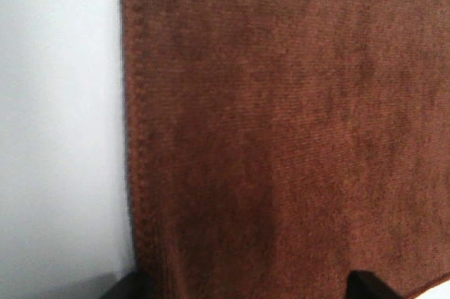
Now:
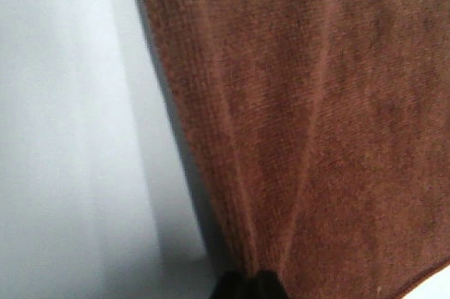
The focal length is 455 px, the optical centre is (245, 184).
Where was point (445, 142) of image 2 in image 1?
[414, 188]
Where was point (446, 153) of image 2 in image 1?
[415, 198]
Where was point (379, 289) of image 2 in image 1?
out of view
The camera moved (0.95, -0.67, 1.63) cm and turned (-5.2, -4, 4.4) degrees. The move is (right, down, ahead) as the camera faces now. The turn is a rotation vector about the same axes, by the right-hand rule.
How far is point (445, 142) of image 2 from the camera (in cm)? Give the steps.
In image 1: (414, 188)
Lens distortion: small
Without the rotation = (414, 188) rotated by (5.2, 4, -4.4) degrees = (450, 131)
Shift in y = 131 − 142 = -11 px
Pixels from centre = 131 − 184 = -53 px
Depth = (focal length × move down − pixels from centre × move ahead) ÷ shift = (455 × (-0.67) − (-53) × 1.63) ÷ (-11) = (-304.85 − (-86.39)) ÷ (-11) = -218.46 ÷ (-11) = 19.9 cm
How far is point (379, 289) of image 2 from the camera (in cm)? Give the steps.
In image 1: out of view, so can't triangulate
Depth by eye ≈ 17.5 cm
